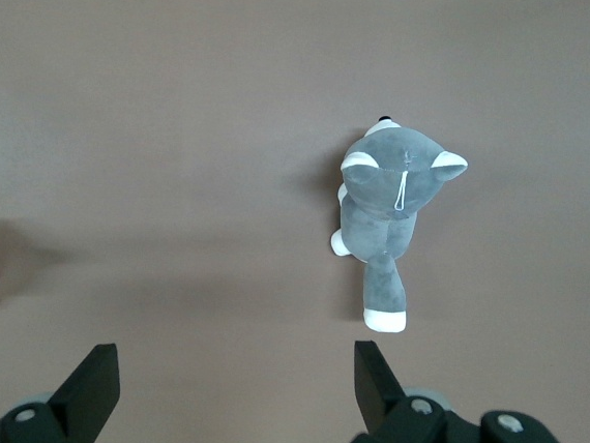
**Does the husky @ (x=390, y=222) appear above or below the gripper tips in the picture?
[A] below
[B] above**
[B]

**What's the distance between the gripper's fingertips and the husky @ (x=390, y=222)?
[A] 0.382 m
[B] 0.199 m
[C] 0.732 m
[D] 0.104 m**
[A]

